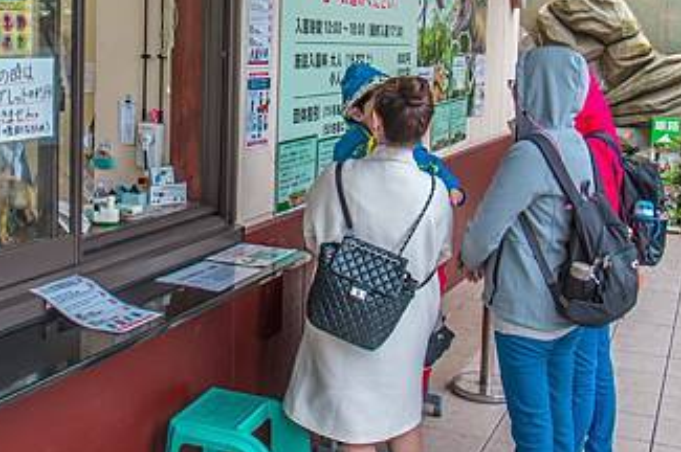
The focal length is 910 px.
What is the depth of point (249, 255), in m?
3.227
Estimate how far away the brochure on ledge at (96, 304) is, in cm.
244.1
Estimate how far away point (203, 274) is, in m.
2.917
